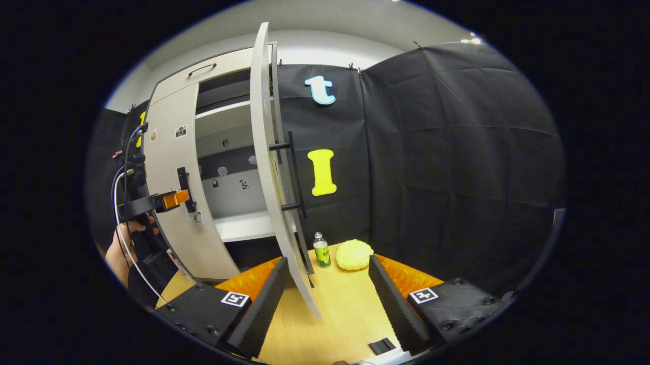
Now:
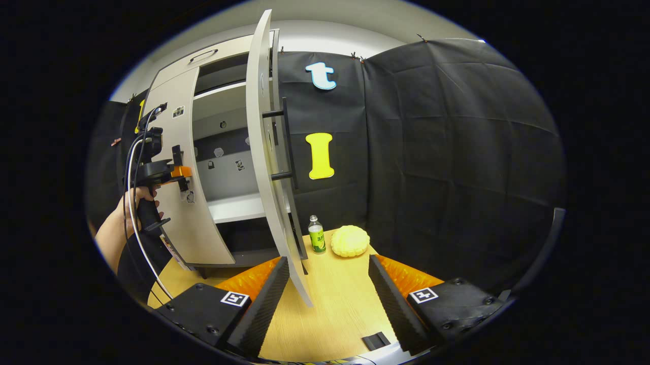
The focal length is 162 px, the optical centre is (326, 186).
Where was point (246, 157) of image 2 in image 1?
[249, 177]
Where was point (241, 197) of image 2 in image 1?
[248, 215]
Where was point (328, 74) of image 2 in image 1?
[327, 88]
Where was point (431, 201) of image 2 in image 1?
[433, 212]
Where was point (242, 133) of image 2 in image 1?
[246, 152]
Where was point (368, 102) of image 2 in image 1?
[368, 116]
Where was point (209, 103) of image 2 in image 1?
[211, 121]
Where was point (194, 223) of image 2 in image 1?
[202, 241]
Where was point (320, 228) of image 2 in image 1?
[325, 244]
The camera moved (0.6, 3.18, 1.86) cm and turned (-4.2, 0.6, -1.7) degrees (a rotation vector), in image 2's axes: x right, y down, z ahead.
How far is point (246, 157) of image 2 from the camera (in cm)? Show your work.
Same point in image 1: (249, 177)
Lens distortion: too large to triangulate
Depth by eye ~ 63.8 cm
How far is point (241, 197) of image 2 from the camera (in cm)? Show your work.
Same point in image 1: (248, 215)
Lens distortion: too large to triangulate
Depth by eye ~ 62.0 cm
